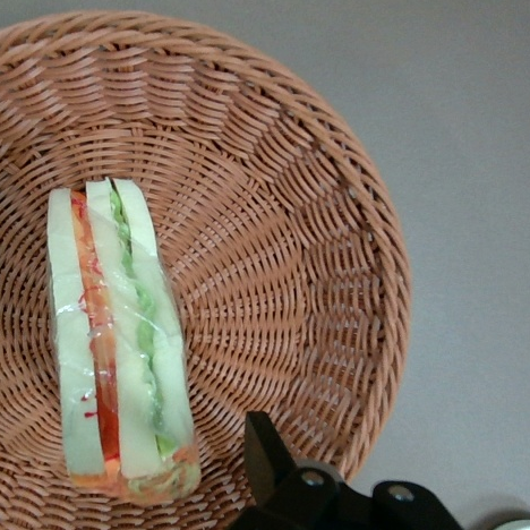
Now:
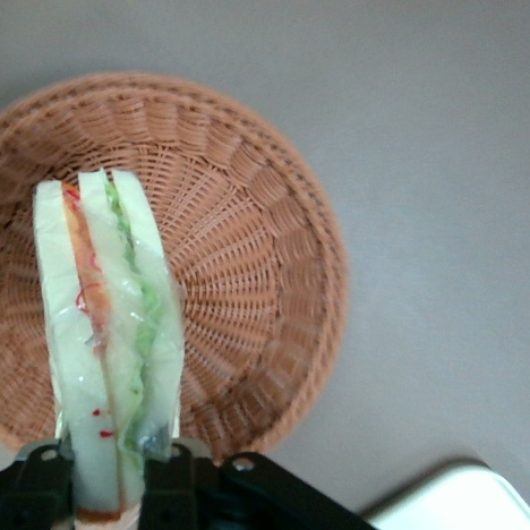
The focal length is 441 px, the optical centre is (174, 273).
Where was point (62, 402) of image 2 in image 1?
moved
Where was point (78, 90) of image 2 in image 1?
[54, 32]
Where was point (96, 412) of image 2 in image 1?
moved
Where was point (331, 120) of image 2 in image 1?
[372, 101]
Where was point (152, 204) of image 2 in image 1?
[149, 202]
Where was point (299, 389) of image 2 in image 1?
[345, 443]
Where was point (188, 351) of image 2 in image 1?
[195, 397]
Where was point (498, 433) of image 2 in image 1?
out of view
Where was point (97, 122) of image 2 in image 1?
[79, 84]
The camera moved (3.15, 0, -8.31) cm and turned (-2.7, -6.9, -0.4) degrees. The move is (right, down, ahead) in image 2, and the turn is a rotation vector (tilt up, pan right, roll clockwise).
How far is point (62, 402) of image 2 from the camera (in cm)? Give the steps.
Match in image 1: it moved, so can't triangulate
Estimated depth ≈ 12.2 cm
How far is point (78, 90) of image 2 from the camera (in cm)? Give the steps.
Match in image 1: (54, 32)
Lens distortion: small
With the camera's turn undone = (54, 32) rotated by (2.7, 6.9, 0.4) degrees = (109, 10)
Shift in y = 10 − 90 = -80 px
Pixels from centre = 10 − 273 = -263 px
Depth = (focal length × move down − pixels from centre × move ahead) ÷ shift = (441 × 0 − (-263) × (-8.31)) ÷ (-80) = (0 − 2185.53) ÷ (-80) = -2185.53 ÷ (-80) = 27.3 cm
